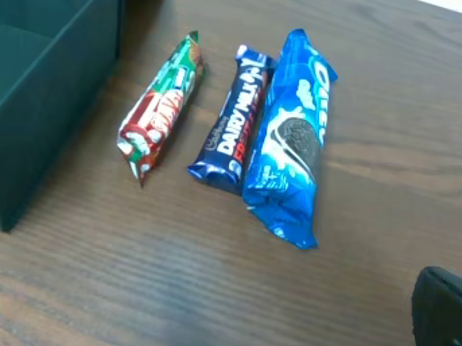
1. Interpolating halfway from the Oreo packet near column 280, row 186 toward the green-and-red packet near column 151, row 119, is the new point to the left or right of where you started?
left
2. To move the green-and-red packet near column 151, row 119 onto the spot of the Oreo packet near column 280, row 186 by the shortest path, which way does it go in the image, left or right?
right
